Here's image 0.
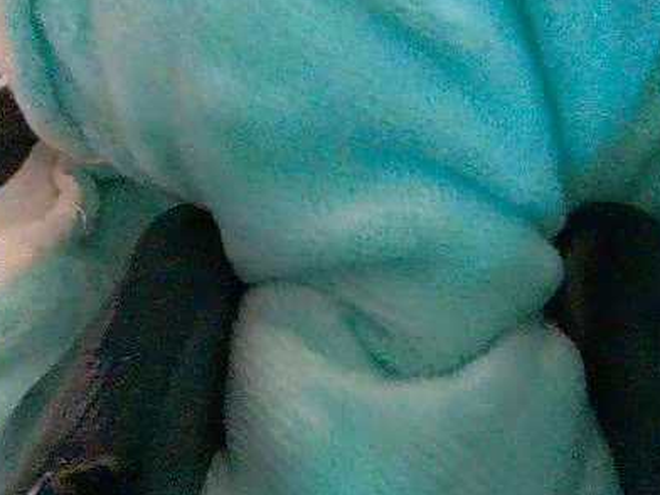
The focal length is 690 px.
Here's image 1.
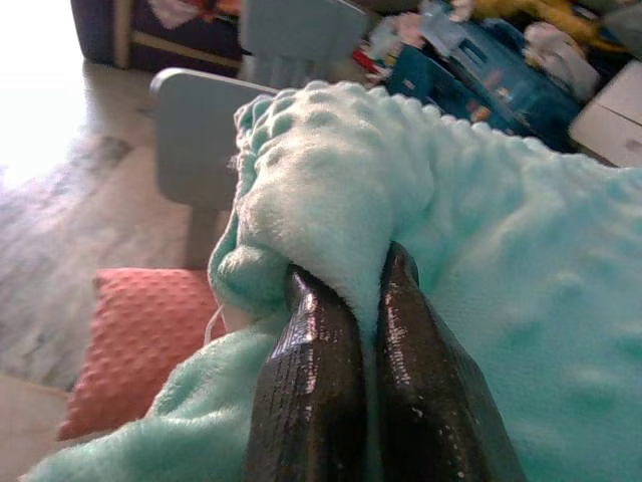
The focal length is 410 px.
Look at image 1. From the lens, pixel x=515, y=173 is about 145 millimeters away.
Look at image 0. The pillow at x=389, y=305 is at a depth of 71 millimeters.
